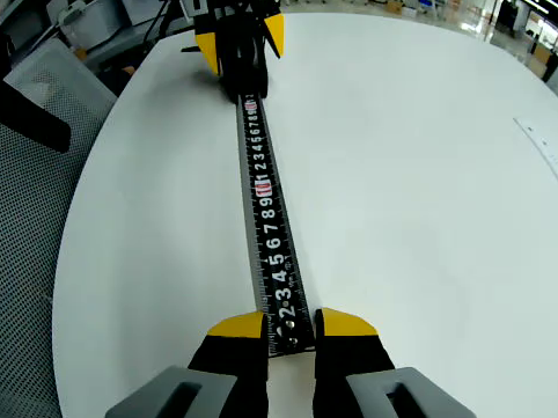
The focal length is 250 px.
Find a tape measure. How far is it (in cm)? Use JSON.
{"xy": [279, 286], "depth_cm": 12.4}
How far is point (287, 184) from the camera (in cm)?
17.7
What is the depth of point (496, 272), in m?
0.132
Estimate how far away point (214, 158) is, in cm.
19.4
